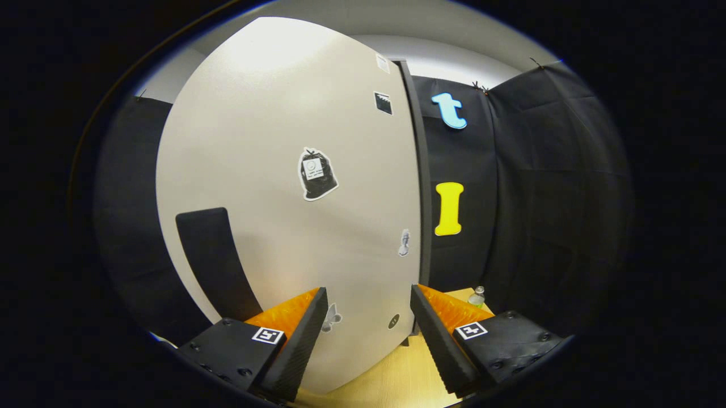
Can you tell how far the point at [435, 338] is from the camera? Measure in cm. Leave out the unit.
Answer: 7.5
Using depth, how far is the point at [435, 338] from the point at [484, 120]? Measure in cm. Leave out the unit.
Answer: 113.1
So how far away from us is the point at [506, 301] in this picture? Measure in cm. Leave out the unit.
Answer: 72.1
Does the gap between the lens and the point at [476, 270] exceed 46 cm? Answer yes or no.
Answer: Yes.
Check whether the point at [484, 120] lies at a greater depth than the point at [282, 327]. Answer yes or no.
Answer: Yes.
Estimate the real-world distance between the point at [476, 270] and the point at [506, 301]. Measure in cm. Leave out the unit.
Answer: 31.8
